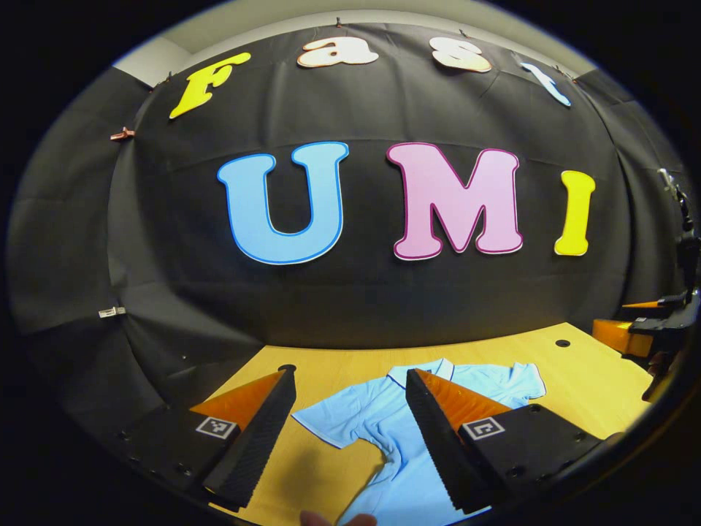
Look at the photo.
**In this picture, how far from the camera is the spot at pixel (198, 386)?**
around 580 mm

**I'd like to know the distance between the spot at pixel (334, 320) and the spot at pixel (263, 120).**
around 651 mm

**Tell me if the spot at pixel (263, 120) is beyond 250 mm from the camera. (yes/no)**
yes

**Please compare the spot at pixel (360, 325) and the spot at pixel (245, 226) and say which is nearer to the camera.**
the spot at pixel (245, 226)

**Would the spot at pixel (319, 350) be farther from the viewpoint than the spot at pixel (315, 434)? (yes/no)**
yes

**Let me know the depth of the spot at pixel (334, 320).**
around 632 mm

